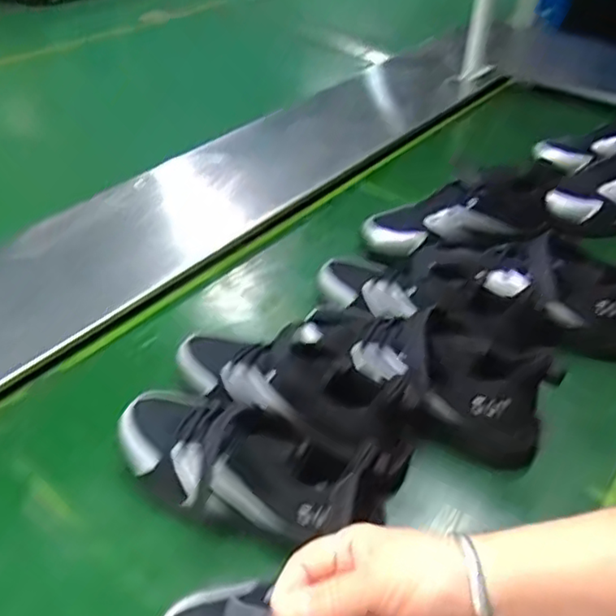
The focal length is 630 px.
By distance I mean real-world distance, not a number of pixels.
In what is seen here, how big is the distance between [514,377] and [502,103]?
853 millimetres

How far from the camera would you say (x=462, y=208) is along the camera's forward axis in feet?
2.685

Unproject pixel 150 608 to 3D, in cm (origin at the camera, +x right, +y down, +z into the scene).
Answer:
(-12.5, 23.9, 50.2)

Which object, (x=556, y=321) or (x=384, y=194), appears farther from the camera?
(x=384, y=194)

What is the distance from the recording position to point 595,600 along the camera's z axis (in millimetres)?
292

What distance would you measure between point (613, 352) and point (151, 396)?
1.638 feet

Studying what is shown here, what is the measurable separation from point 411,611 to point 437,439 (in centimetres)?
32.5

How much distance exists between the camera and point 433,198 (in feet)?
2.782

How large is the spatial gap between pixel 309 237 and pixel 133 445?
38.7 cm

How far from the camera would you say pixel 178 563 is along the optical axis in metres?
0.524

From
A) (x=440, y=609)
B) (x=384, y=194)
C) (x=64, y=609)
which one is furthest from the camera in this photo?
(x=384, y=194)

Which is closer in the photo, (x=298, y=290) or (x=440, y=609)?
(x=440, y=609)

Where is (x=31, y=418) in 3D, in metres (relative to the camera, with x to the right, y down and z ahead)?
(-0.280, 0.111, 0.639)

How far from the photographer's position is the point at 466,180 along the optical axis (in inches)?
33.57

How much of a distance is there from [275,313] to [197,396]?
24.1 centimetres

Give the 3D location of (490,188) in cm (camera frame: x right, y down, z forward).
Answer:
(25.0, -16.4, 86.5)

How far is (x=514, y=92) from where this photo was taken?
1.266 meters

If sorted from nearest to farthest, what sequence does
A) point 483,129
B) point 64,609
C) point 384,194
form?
point 64,609 < point 384,194 < point 483,129

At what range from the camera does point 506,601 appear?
11.70 inches

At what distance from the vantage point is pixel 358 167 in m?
1.074

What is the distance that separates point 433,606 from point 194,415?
328mm

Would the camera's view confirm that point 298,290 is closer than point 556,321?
No

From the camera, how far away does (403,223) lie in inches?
31.74
